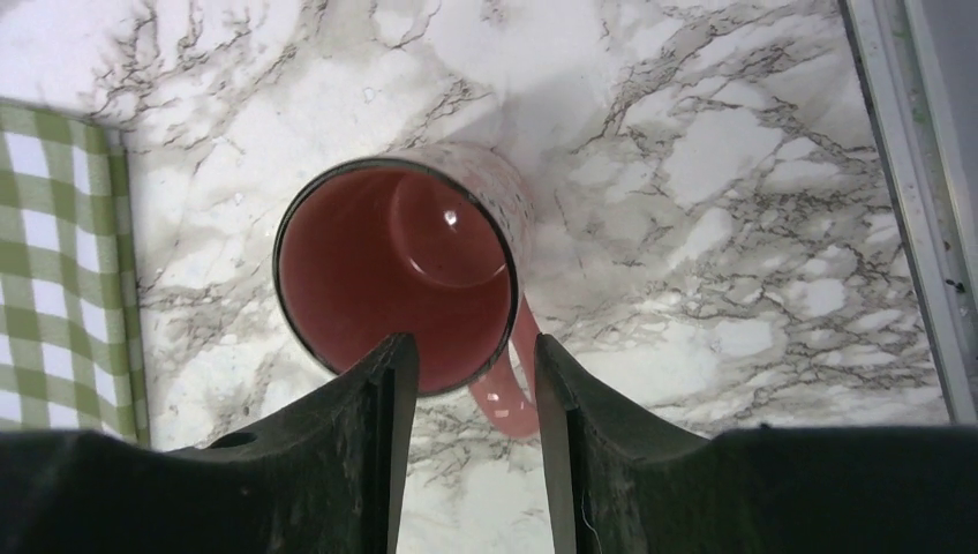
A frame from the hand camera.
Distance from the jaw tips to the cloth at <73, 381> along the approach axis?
Around 8.9 cm to go.

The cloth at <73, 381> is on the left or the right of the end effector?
Looks like left.

